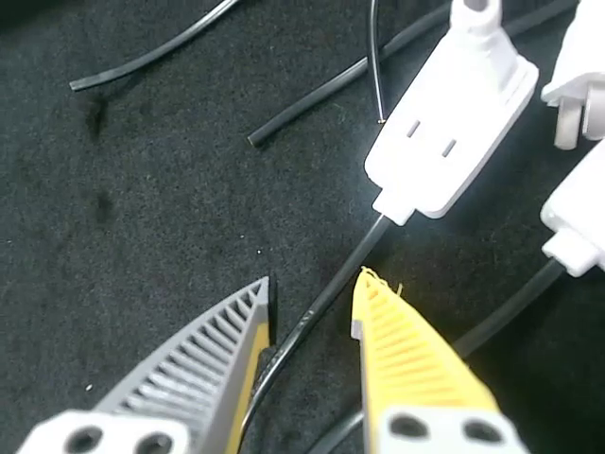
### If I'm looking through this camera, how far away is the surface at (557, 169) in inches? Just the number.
5.2

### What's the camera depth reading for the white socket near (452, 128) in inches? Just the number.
4.9

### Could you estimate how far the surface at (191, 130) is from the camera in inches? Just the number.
7.1

